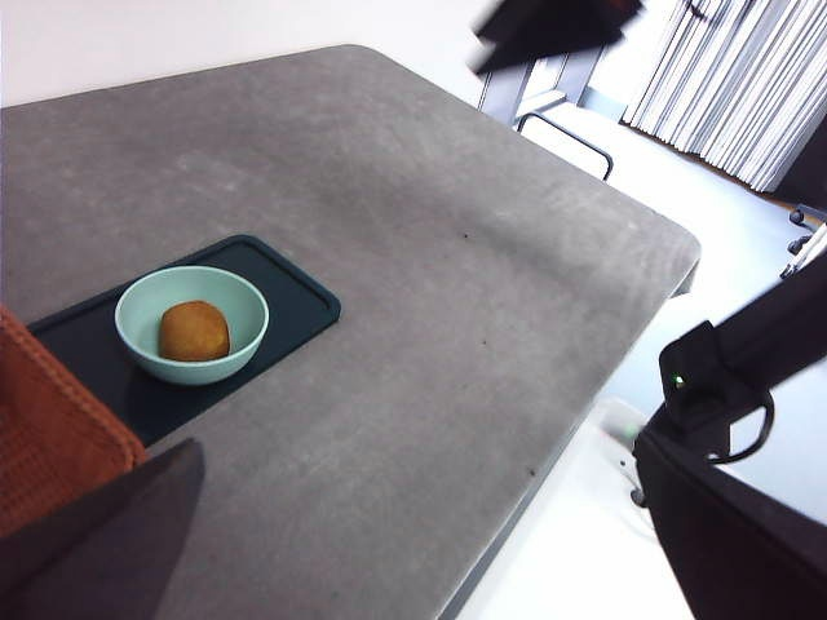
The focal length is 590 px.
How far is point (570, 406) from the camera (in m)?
0.61
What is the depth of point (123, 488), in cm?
9.9
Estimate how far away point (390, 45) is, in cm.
133.9
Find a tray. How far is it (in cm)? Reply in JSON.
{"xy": [291, 302], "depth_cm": 61.4}
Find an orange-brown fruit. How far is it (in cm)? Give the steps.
Location: (194, 331)
Edge pixels: (159, 330), (228, 330)
Apparent span = 228 - 159 = 69 px
Physical span ~ 5.7 cm
Distance = focal length * physical span / apparent span = 590 * 5.7 / 69 = 48.7 cm
